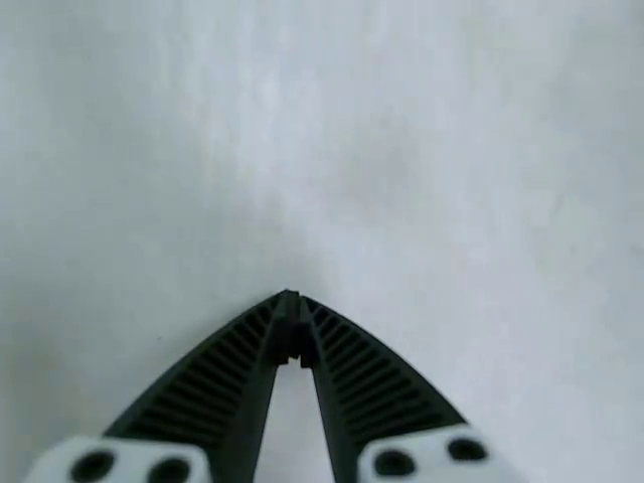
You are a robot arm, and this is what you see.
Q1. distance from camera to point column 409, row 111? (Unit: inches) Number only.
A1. 4.7

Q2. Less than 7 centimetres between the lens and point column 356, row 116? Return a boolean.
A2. false

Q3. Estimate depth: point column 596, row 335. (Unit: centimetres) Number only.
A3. 12.2

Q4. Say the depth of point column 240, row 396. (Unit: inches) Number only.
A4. 3.7

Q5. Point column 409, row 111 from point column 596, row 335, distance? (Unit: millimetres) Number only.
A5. 78

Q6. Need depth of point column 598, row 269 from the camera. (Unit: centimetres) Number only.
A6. 12.0

